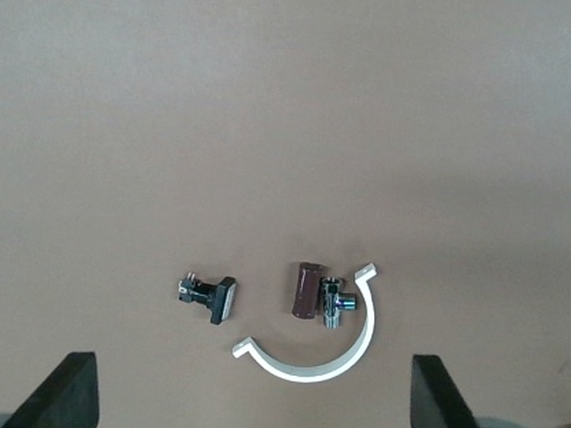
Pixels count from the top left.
range to the point at (237, 21) (cm)	59
depth to the point at (328, 269) (cm)	64
sensor-to-point at (343, 333) distance (cm)	66
